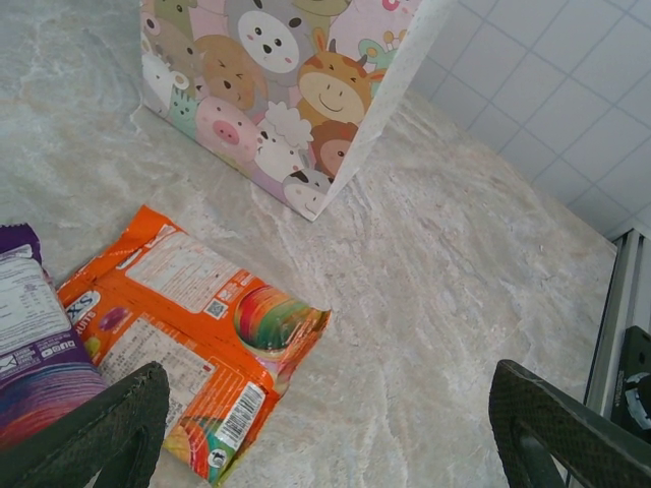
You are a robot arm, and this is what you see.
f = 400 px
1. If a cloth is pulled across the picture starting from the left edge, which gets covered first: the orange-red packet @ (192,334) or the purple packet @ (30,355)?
The purple packet
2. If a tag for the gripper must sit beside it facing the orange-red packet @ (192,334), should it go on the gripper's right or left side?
Left
